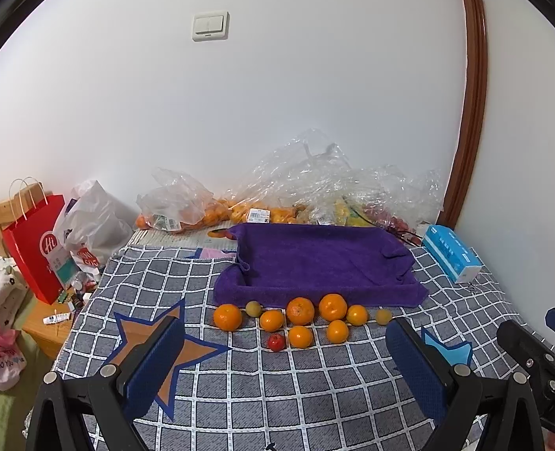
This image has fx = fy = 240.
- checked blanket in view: Yes.
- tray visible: Yes.
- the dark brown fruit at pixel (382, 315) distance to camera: Dark brown fruit not visible.
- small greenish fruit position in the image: (254, 308)
